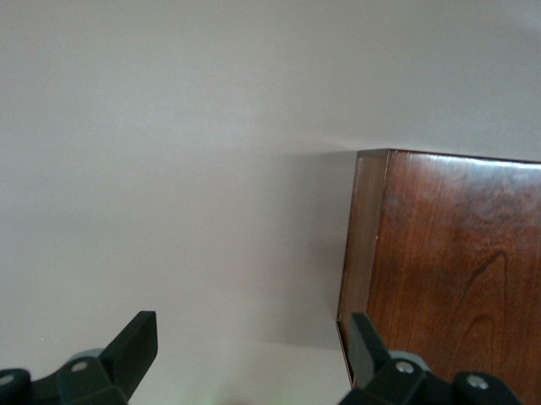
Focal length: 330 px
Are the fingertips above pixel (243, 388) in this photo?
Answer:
Yes.
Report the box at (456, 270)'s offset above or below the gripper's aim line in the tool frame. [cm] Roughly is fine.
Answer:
Down: 4 cm.
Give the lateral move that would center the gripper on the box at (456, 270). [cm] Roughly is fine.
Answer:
Right: 24 cm.
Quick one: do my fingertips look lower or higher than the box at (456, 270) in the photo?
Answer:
Lower.
